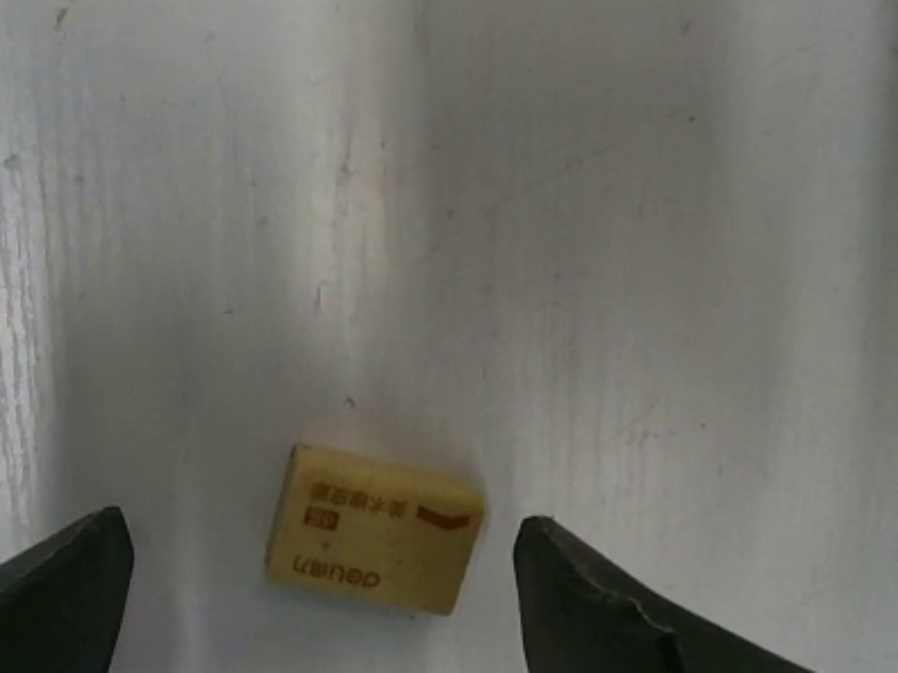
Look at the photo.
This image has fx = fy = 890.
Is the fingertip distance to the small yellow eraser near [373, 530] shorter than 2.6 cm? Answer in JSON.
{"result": true}
